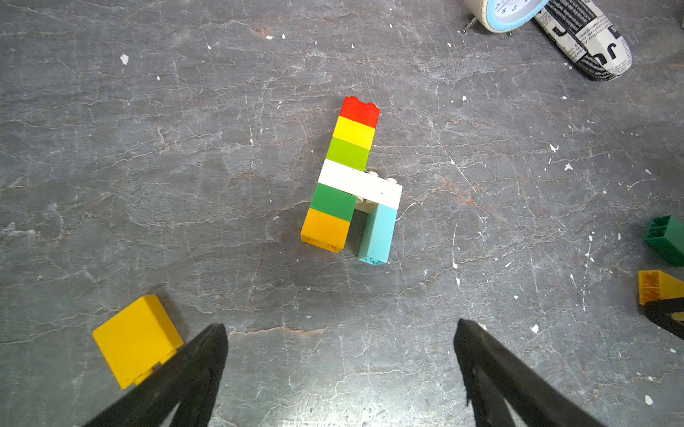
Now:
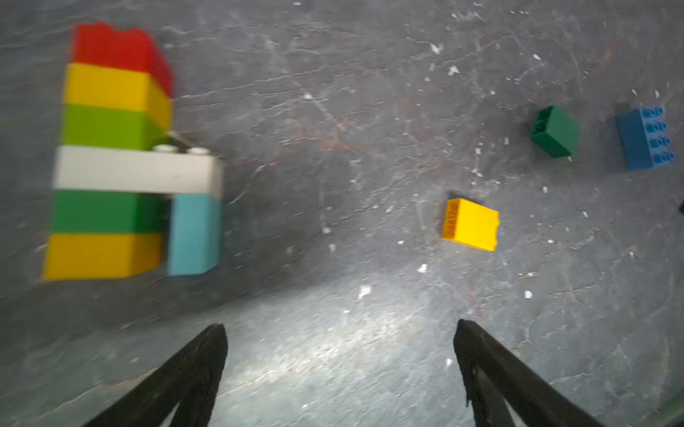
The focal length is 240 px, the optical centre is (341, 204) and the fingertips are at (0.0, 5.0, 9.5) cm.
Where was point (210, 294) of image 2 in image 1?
[366, 286]
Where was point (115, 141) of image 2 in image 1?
[352, 163]
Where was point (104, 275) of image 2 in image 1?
[329, 243]
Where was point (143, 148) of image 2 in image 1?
[364, 171]
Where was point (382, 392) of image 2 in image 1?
out of view
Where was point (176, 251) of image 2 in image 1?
[373, 242]
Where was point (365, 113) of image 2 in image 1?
[493, 184]
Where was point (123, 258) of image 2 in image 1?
[342, 236]
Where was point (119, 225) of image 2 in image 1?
[345, 214]
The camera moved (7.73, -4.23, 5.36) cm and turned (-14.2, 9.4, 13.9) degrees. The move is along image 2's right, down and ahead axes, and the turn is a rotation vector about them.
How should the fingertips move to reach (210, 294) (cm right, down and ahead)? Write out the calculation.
Same point in image 1: (366, 286)
Lens distortion: small
Corrected for the turn = (366, 286) rotated by (14.2, -9.4, -13.9) degrees = (337, 220)
Shift in x = 337 - 210 = 127 px
Pixels from centre = 337 - 341 = -4 px
Depth = (focal length × move right - pixels from centre × move ahead) / shift = (240 × 7.73 - (-4) × 5.36) / 127 = (1855.2 - (-21.44)) / 127 = 1876.64 / 127 = 14.8 cm
Right of the camera ≈ -8.1 cm
Down from the camera ≈ 5.3 cm
From the fingertips = (right, down, depth) - fingertips = (-8.1, 5.3, 14.8) - (0.0, 5.0, 9.5) = (-8.1, 0.3, 5.3) cm
Between the fingers? no
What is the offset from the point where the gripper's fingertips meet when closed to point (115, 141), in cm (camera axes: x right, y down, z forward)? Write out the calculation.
Same point in image 1: (352, 163)
Lens distortion: small
Corrected for the turn = (352, 163) rotated by (14.2, -9.4, -13.9) degrees = (293, 101)
Shift in x = 293 - 115 = 178 px
Pixels from centre = 293 - 341 = -48 px
Depth = (focal length × move right - pixels from centre × move ahead) / shift = (240 × 7.73 - (-48) × 5.36) / 178 = (1855.2 - (-257.28)) / 178 = 2112.48 / 178 = 11.9 cm
Right of the camera ≈ -11.3 cm
Down from the camera ≈ -2.9 cm
From the fingertips = (right, down, depth) - fingertips = (-11.3, -2.9, 11.9) - (0.0, 5.0, 9.5) = (-11.3, -7.9, 2.4) cm
Between the fingers? no
